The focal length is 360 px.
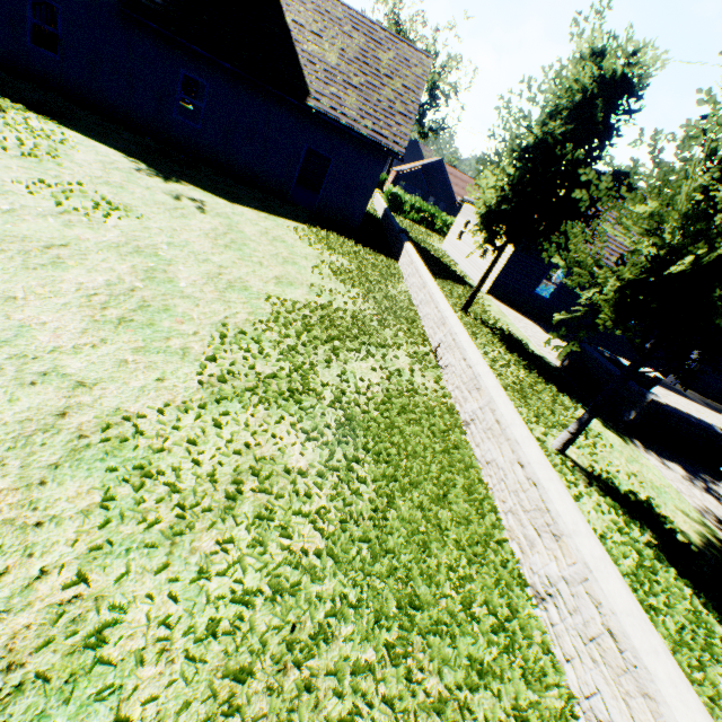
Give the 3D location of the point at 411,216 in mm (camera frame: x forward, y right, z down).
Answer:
(34062, 4737, -13678)

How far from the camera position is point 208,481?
120 inches

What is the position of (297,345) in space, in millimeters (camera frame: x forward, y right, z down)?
(5469, -966, -231)

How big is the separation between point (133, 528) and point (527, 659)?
10.5ft

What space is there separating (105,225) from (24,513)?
17.9 ft

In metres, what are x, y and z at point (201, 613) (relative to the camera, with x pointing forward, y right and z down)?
(2.27, -1.01, 1.59)

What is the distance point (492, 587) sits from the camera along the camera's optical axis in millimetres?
3322

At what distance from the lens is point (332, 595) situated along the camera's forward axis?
2.66 meters

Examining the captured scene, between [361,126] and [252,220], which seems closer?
[252,220]

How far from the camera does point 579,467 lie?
6297 mm

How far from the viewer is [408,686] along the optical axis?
2371 mm

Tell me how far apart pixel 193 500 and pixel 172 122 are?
53.2 feet

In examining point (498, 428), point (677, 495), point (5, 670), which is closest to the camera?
point (5, 670)

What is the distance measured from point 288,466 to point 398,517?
47.5 inches

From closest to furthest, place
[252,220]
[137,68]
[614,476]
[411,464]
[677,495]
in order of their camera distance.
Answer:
[411,464] < [614,476] < [677,495] < [252,220] < [137,68]

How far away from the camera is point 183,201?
900cm

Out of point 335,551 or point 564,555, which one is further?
point 564,555

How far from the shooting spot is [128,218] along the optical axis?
673 centimetres

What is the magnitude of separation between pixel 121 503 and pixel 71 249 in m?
4.23

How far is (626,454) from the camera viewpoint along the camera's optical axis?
25.7 ft

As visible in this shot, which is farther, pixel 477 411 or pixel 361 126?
pixel 361 126

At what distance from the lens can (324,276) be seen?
890 cm

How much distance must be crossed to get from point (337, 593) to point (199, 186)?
1170 cm
